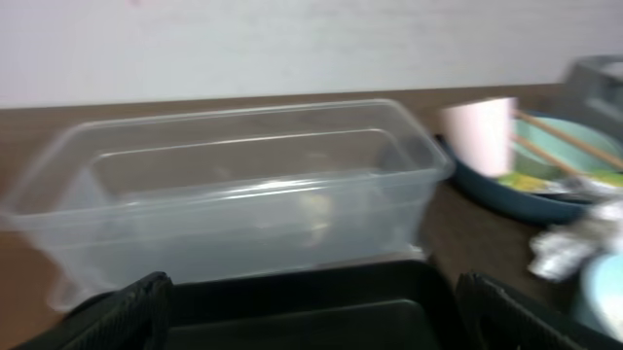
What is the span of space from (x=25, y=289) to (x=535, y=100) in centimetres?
77.3

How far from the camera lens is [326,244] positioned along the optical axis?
27.2 cm

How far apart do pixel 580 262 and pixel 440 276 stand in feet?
0.455

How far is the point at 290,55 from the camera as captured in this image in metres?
0.560

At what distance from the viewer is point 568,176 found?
30.9 cm

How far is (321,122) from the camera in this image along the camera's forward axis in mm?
331

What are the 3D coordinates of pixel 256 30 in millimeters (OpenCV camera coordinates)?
(-96, -244, 529)

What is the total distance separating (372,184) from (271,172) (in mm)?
162

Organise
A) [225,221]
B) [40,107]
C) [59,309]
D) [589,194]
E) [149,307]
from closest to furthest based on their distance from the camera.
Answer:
[149,307]
[225,221]
[59,309]
[589,194]
[40,107]

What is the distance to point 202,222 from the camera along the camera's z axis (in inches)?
8.97

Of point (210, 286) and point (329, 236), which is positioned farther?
point (329, 236)

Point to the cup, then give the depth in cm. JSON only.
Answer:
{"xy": [482, 131], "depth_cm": 33.1}

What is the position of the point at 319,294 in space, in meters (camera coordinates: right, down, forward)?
(0.005, 0.095, 0.252)

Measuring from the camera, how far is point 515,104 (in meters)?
0.568

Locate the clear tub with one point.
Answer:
(244,195)

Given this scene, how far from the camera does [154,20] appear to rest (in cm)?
50.2

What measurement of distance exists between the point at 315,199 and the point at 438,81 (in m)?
0.503

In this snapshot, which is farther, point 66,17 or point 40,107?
point 40,107

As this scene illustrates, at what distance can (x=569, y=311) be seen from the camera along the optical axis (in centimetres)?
25.2

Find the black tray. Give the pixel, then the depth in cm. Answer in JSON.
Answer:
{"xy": [293, 301], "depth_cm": 25.1}
